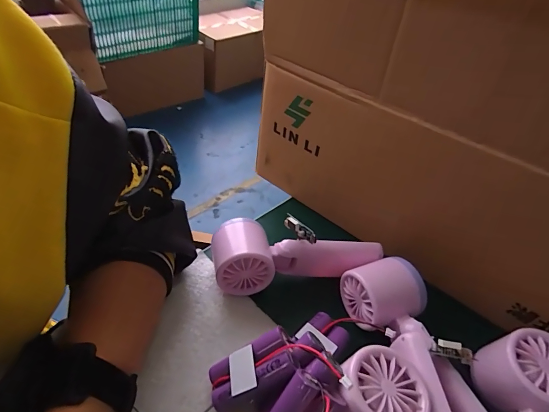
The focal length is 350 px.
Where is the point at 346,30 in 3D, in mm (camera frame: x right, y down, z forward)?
(59, -144, 291)

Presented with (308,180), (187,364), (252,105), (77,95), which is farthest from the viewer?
(252,105)

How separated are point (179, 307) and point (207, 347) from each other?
4.8 cm

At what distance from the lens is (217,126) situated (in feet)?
6.269

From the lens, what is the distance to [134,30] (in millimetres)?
1606

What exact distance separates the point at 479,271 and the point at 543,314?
5.4 centimetres

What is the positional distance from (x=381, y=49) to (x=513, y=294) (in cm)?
23.8

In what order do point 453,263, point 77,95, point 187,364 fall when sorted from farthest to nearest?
point 453,263
point 187,364
point 77,95

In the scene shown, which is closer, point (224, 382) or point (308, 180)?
point (224, 382)

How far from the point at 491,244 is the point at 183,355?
10.83 inches

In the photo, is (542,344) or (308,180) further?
(308,180)

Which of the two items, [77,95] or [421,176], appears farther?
[421,176]

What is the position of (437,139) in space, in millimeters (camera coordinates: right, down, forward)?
(129, -53, 288)

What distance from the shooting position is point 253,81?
6.749 ft

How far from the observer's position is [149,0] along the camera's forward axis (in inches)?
61.10

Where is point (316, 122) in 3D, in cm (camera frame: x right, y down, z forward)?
(4.3, -8.6, 36.4)

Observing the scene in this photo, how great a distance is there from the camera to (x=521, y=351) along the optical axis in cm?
27.2

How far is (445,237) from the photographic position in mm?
336

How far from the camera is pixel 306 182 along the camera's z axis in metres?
0.414

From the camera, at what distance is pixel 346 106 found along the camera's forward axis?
330 millimetres

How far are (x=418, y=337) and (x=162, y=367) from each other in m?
0.200

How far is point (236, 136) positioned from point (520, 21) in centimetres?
166.3

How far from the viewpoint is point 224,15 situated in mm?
2274
